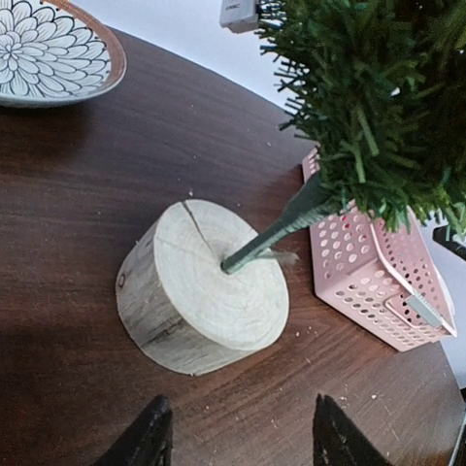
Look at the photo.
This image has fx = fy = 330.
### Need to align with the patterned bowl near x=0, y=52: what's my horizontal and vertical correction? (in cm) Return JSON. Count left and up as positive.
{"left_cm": 20.2, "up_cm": 15.3}

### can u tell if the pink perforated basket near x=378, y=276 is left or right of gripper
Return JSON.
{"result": "right"}

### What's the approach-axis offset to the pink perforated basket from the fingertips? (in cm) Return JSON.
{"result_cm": 17.7}

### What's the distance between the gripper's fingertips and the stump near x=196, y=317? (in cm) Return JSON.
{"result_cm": 6.0}

